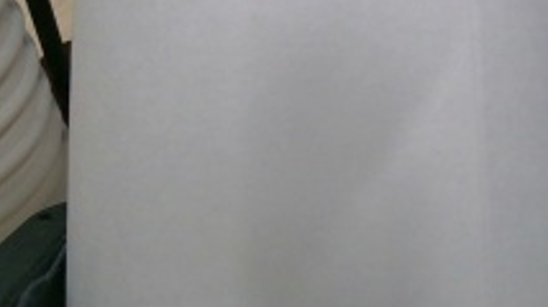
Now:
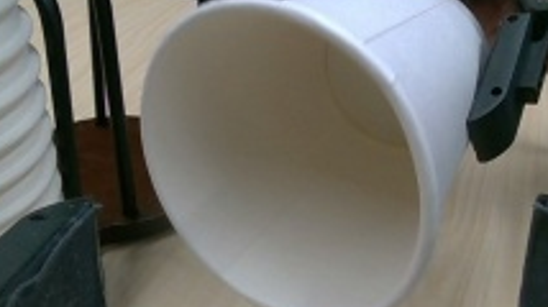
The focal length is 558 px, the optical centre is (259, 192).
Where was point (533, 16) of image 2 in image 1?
moved
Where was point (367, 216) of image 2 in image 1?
hidden
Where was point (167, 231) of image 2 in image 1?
hidden
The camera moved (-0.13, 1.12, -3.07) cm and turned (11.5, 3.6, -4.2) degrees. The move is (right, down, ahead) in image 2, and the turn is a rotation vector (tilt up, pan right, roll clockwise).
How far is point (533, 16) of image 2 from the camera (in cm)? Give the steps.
In image 1: it moved, so can't triangulate
Estimated depth ~ 16.3 cm
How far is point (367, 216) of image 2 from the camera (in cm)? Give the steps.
In image 1: hidden, so can't triangulate
Estimated depth ~ 17.1 cm
